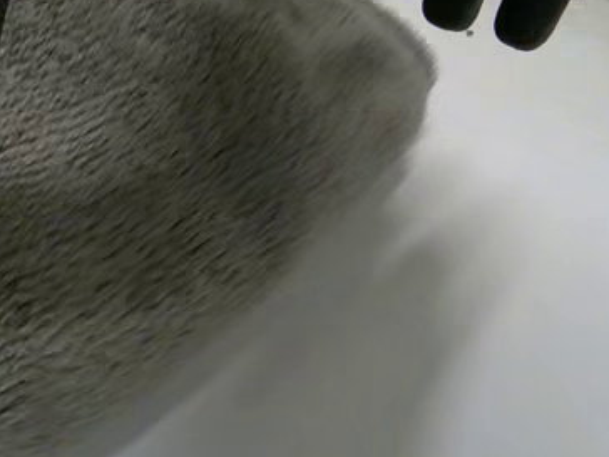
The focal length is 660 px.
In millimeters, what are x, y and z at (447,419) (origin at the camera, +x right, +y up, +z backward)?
(59, -78, -282)

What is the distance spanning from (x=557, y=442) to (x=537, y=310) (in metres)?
0.062

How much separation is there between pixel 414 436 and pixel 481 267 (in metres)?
0.096

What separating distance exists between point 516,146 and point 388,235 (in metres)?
0.107

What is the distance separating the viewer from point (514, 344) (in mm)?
309

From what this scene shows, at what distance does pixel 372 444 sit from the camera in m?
0.268

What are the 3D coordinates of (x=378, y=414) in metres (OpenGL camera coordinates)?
(0.030, -0.075, -0.276)

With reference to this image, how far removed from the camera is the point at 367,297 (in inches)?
12.09

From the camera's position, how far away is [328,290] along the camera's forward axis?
0.305m

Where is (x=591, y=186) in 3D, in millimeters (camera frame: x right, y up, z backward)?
(159, 24, -376)

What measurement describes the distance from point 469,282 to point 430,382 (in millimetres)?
59

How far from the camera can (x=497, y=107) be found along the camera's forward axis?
15.90 inches

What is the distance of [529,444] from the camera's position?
283mm

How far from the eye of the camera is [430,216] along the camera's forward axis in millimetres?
342

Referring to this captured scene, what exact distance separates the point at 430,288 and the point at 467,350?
1.28 inches

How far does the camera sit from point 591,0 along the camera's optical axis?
57.7 centimetres

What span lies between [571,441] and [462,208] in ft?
0.394

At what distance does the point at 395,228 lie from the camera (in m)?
0.333
